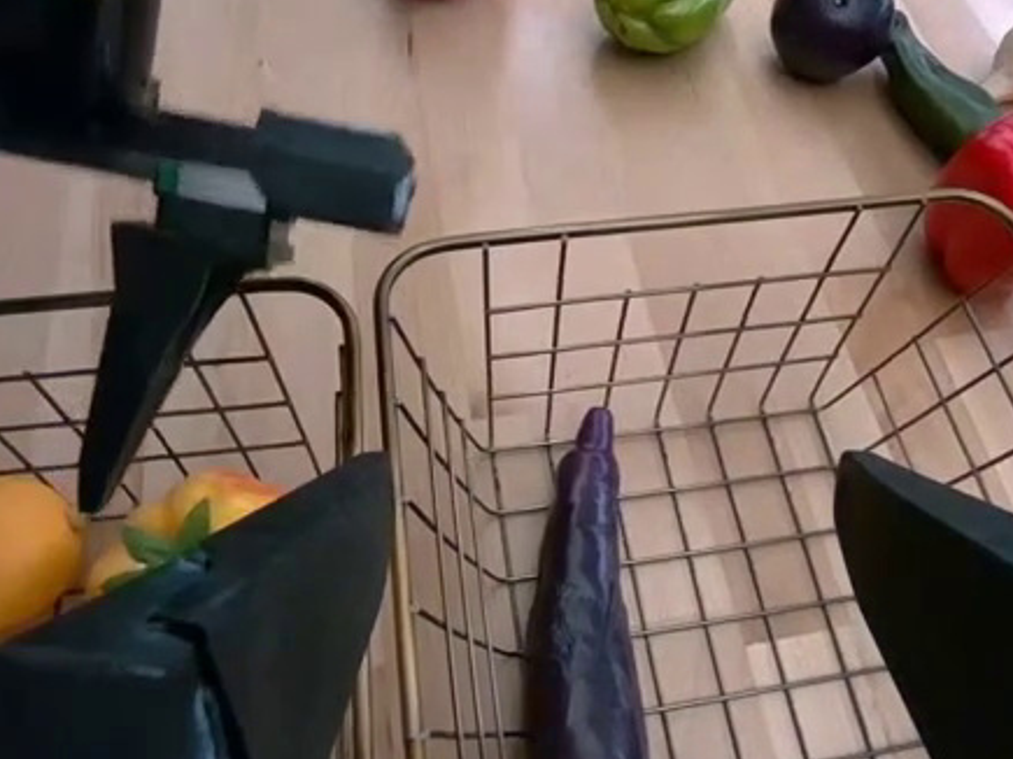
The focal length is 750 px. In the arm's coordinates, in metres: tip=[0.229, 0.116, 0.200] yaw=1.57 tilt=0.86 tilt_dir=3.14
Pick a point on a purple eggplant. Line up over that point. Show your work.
Purple eggplant: at (581, 585)
Going straight down, the gripper lands at: (582, 652)
Error right in the picture ≈ 0.000 m
Error up in the picture ≈ 0.024 m
Picture right, in the arm's axes = (cos(yaw), sin(yaw)) = (cos(1.57), sin(1.57)) = (0.001, 1.000)
Picture up, in the arm's axes = (-sin(yaw), cos(yaw)) = (-1.000, 0.001)
Move = error right × picture right + error up × picture up = 0.000 × (0.001, 1.000) + 0.024 × (-1.000, 0.001) = (-0.024, 0.000) m
New position = tip + move = (0.229, 0.116) + (-0.024, 0.000) = (0.205, 0.116) m
Distance to move = √((-0.024)² + 0.000²) = 0.024 m
Lined up before moving (within 0.02 m)? 0.024 ≥ 0.02, so no
